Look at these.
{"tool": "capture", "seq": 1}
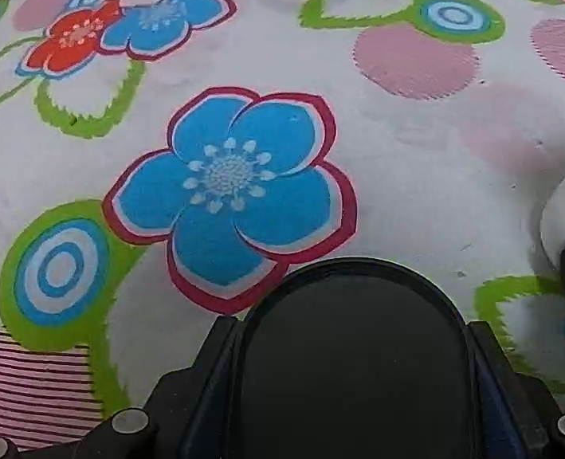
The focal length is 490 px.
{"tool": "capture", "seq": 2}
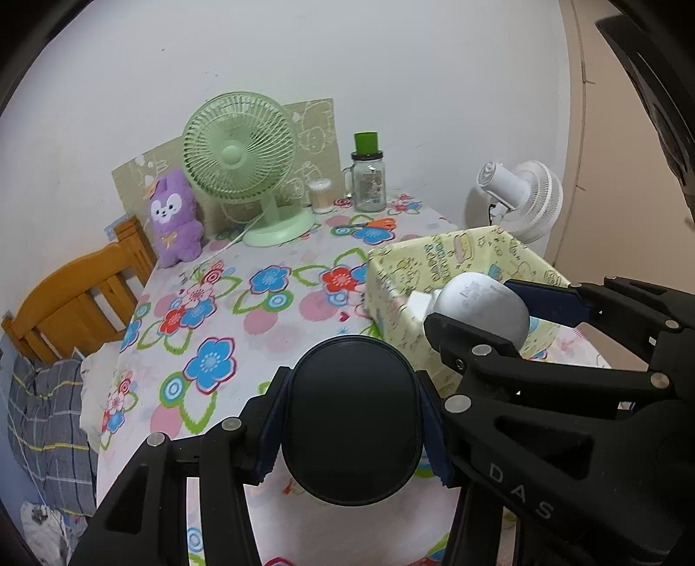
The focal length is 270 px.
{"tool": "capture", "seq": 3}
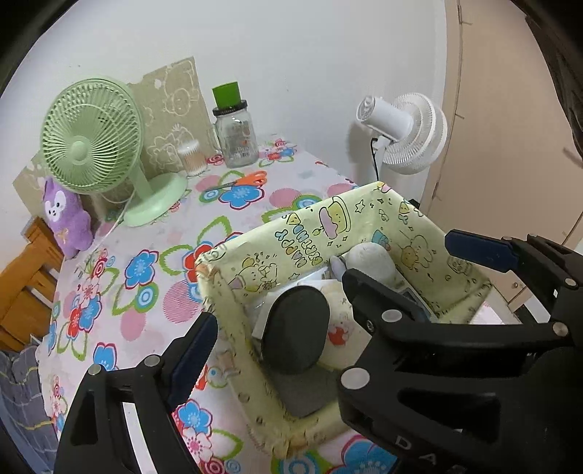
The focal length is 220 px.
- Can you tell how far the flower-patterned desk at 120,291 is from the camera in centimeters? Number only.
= 27.7
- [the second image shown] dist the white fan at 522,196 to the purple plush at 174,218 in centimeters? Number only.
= 92.1
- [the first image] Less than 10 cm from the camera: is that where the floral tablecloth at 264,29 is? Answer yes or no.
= no
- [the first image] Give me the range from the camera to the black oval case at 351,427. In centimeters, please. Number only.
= 9.8
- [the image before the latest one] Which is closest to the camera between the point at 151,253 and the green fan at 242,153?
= green fan at 242,153
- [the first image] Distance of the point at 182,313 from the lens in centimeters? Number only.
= 13.9
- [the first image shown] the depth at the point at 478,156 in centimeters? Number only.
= 15.8
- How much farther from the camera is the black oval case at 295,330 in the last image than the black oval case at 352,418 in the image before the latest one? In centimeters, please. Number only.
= 6.6
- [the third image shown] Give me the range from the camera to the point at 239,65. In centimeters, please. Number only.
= 38.6
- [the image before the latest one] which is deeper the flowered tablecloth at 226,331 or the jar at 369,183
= jar
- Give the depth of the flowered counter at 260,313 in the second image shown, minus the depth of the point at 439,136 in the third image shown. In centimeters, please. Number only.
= -8.8
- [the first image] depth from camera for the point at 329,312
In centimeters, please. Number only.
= 11.5
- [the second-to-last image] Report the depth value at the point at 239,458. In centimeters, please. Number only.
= 6.3
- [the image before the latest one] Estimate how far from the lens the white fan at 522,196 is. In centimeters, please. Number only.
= 62.9
